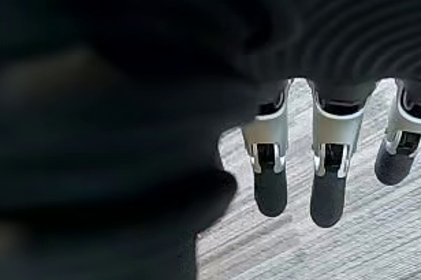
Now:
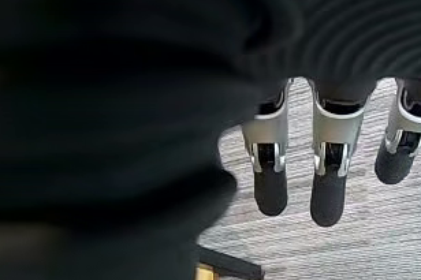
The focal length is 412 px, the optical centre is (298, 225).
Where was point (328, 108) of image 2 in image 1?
on the gripper
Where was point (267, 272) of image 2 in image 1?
out of view
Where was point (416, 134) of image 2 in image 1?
on the gripper
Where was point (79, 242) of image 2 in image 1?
on the gripper
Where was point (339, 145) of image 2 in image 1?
on the gripper
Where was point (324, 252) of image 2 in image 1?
out of view
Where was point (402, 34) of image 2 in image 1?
on the gripper
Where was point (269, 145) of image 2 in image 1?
on the gripper
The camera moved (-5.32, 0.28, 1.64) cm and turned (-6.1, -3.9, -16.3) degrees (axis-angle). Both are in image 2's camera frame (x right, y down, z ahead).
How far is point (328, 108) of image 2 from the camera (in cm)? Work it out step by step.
Match in image 1: it moves with the camera, so can't triangulate
Estimated depth ≈ 12.5 cm
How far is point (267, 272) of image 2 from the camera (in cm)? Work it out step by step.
Match in image 1: out of view, so can't triangulate
Estimated depth ≈ 66.8 cm
